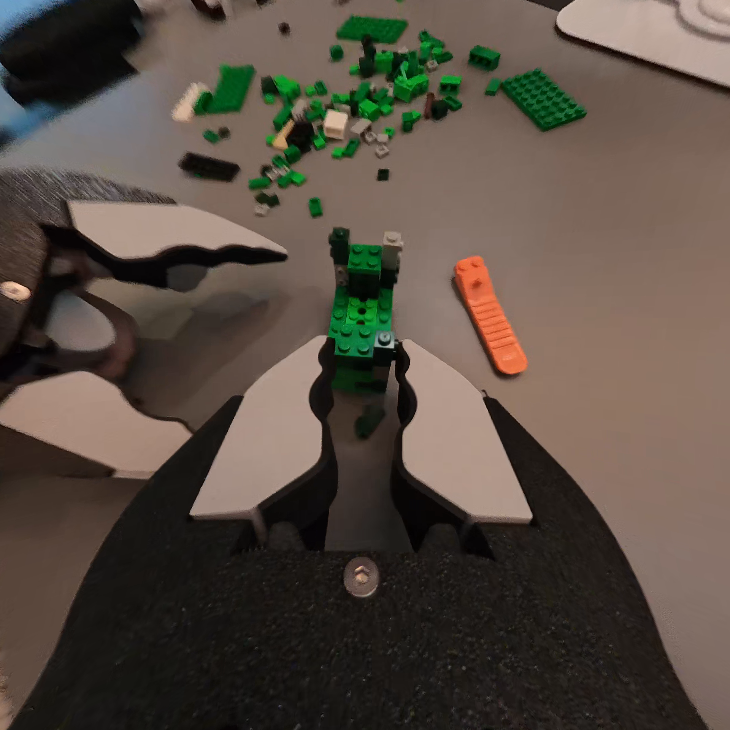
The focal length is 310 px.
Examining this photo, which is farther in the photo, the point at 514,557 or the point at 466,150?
the point at 466,150

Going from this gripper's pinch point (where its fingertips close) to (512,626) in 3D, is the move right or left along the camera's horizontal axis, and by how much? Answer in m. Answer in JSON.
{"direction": "right", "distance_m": 0.021}

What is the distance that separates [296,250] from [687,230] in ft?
0.784

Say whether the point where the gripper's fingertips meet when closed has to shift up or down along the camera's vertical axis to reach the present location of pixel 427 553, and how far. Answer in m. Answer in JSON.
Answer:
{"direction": "down", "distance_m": 0.044}

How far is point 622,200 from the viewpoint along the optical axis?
193 millimetres

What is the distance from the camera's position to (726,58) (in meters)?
0.221

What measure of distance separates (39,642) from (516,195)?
1.183ft

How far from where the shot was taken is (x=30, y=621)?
149 millimetres

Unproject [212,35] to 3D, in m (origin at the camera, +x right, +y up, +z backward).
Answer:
(-0.171, 0.369, -0.343)

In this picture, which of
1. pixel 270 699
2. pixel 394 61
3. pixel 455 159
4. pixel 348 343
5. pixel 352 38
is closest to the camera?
pixel 270 699

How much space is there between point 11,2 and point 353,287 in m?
0.964

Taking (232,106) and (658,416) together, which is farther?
(232,106)

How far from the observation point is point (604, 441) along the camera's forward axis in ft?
0.472

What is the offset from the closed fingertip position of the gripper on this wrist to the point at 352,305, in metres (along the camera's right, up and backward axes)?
(-0.007, 0.022, -0.020)

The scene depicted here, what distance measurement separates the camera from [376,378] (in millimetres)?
148

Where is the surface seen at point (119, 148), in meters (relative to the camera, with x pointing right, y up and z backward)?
(-0.230, 0.204, -0.288)

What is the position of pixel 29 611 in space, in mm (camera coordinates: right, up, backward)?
(-166, -122, -151)

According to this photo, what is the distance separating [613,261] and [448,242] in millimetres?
94

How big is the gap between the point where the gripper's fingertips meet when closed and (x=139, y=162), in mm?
298

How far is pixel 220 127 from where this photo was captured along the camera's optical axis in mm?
279

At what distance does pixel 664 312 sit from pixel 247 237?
225 millimetres

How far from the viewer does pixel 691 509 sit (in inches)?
5.10

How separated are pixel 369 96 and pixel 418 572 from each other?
0.337 metres

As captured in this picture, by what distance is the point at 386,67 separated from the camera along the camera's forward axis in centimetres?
27.3

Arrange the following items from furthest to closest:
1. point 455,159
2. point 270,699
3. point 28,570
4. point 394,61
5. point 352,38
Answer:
point 352,38 → point 394,61 → point 455,159 → point 28,570 → point 270,699

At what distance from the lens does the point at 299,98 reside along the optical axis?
0.280 m

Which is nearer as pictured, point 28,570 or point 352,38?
point 28,570
